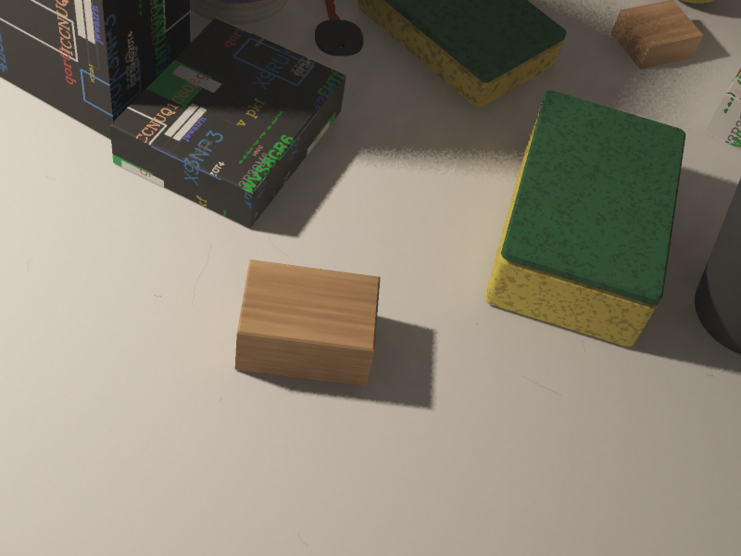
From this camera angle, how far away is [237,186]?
47.6cm

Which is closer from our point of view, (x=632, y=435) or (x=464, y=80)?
(x=632, y=435)

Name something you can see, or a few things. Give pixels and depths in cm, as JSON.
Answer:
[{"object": "sponge", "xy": [590, 220], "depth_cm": 47.3}, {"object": "key", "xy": [338, 34], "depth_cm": 58.1}]

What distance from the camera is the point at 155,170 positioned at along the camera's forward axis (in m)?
0.50

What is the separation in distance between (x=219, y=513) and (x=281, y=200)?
163 millimetres

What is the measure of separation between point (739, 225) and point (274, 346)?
0.658ft

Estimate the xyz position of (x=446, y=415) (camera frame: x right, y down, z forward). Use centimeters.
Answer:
(3.3, 5.9, 45.0)

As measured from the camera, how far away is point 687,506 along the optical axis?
439 mm

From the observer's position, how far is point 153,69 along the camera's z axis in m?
0.51

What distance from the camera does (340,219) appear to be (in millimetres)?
507

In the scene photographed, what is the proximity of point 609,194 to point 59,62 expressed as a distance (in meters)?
0.26

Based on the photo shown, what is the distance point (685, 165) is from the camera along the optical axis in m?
0.56

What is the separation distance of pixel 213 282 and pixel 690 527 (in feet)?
0.75

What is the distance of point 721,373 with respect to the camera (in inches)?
18.98

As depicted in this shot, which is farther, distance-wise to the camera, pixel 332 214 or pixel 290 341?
pixel 332 214

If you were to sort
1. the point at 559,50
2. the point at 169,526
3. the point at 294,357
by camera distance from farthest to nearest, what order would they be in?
the point at 559,50 > the point at 294,357 > the point at 169,526

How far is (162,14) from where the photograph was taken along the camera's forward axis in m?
0.50

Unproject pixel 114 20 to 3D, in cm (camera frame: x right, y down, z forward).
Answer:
(-11.2, -11.3, 46.3)
